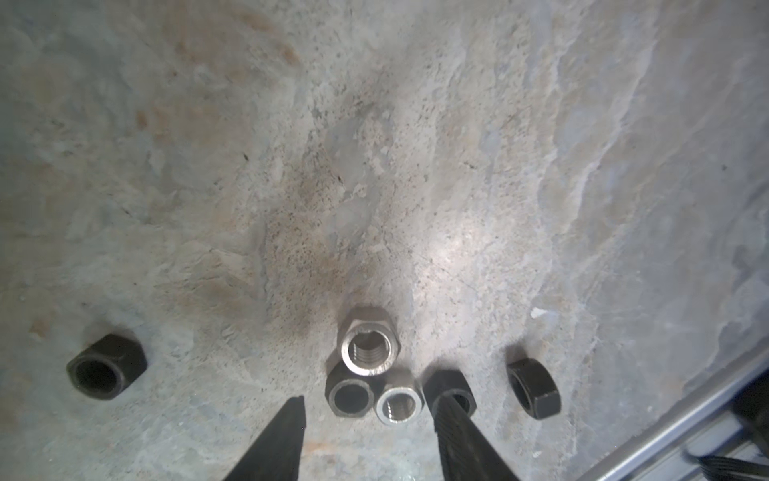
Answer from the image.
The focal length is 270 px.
Of two statements, 'the black nut located at (108, 366) is left of the centre' and 'the black nut located at (108, 366) is right of the centre', which is false, the first or the second?
Answer:
the second
If this photo were cut into a left photo and a right photo, which one, right or left, would the black nut located at (108, 366) mostly fit into?
Answer:
left
